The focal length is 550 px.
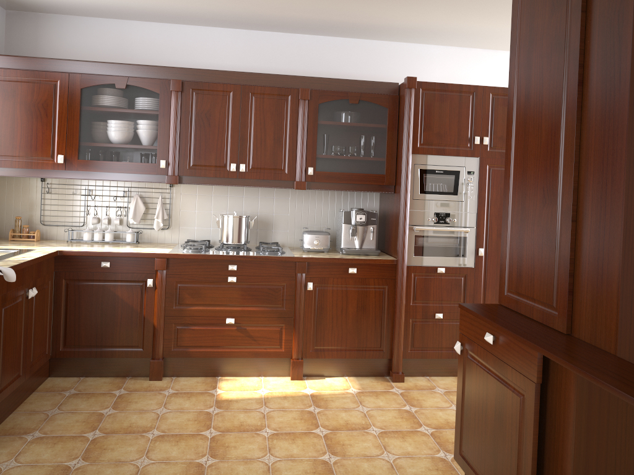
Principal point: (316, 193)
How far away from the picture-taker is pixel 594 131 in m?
1.79

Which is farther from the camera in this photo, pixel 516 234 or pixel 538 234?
pixel 516 234

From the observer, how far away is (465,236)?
149 inches

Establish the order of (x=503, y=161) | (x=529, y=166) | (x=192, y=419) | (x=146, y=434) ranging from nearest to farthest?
(x=529, y=166), (x=146, y=434), (x=192, y=419), (x=503, y=161)

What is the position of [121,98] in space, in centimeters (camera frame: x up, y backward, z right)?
(62, -358, -128)

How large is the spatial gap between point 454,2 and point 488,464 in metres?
2.56

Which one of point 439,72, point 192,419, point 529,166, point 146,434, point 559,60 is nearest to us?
point 559,60

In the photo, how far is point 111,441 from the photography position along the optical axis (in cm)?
264

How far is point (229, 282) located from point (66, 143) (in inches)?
54.5

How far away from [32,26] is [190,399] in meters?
2.84

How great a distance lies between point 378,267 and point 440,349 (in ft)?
2.38

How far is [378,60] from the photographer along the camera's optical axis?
427 centimetres

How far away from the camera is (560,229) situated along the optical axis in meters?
1.93

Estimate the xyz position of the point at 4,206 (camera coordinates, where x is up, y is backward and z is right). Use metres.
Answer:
(-0.09, -3.92, -2.24)

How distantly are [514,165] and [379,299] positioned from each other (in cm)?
171

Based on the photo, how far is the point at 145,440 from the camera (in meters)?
2.66

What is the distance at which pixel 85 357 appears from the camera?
3455 millimetres

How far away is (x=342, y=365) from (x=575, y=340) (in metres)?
2.13

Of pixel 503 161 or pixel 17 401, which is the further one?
pixel 503 161

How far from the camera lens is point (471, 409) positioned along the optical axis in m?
2.18

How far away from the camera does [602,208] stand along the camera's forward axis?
68.2 inches

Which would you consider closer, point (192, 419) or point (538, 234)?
point (538, 234)

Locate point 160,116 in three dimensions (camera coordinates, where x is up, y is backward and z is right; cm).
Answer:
(51, -361, -103)
